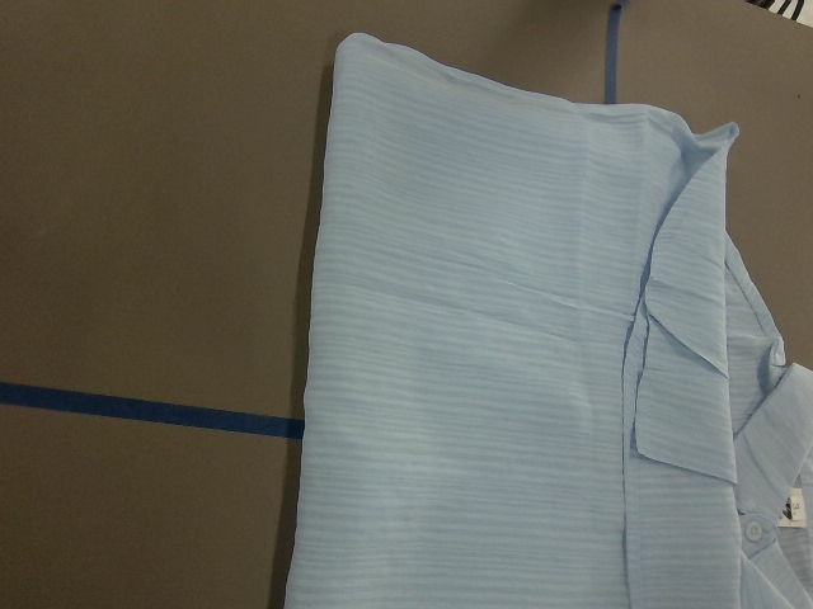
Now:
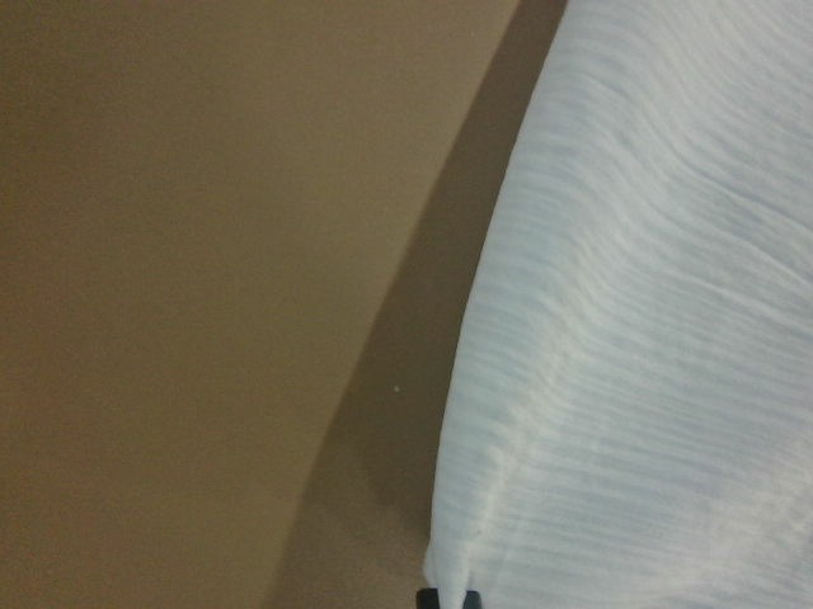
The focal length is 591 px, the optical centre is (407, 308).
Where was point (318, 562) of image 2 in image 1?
out of view
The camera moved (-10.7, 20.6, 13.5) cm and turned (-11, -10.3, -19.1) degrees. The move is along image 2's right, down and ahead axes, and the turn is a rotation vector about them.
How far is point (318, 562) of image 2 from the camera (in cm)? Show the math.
Match in image 1: out of view, so can't triangulate
Depth by eye: about 17.6 cm
